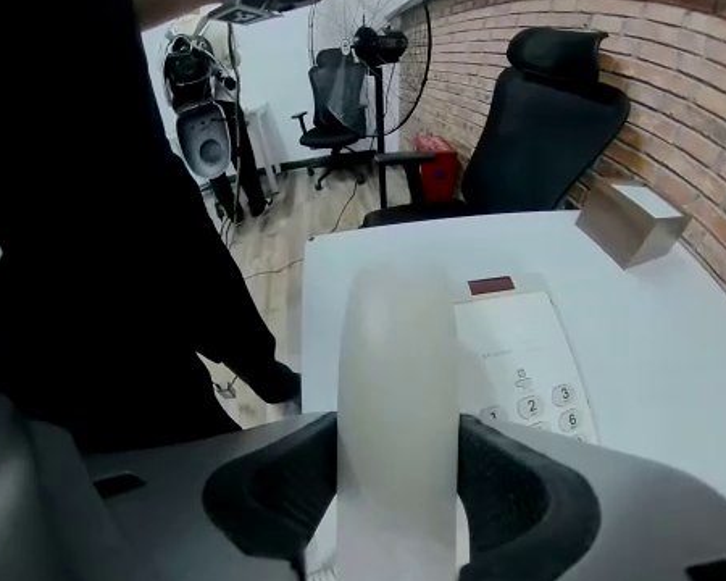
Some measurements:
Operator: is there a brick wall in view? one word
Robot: Yes
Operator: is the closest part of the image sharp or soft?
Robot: It's soft, with the pale object between the gripper fingers looking blurry.
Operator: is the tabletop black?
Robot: No, it's white.
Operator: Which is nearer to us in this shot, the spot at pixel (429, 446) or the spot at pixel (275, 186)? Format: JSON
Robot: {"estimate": "spot at pixel (429, 446)"}
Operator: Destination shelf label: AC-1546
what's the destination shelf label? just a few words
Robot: AC-1546
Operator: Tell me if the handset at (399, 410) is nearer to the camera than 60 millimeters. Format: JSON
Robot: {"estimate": false}
